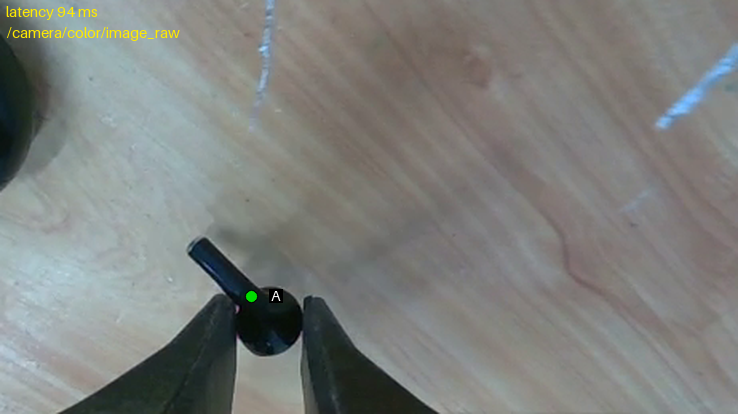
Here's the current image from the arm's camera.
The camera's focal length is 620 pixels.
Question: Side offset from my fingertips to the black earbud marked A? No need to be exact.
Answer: Left: 4 mm

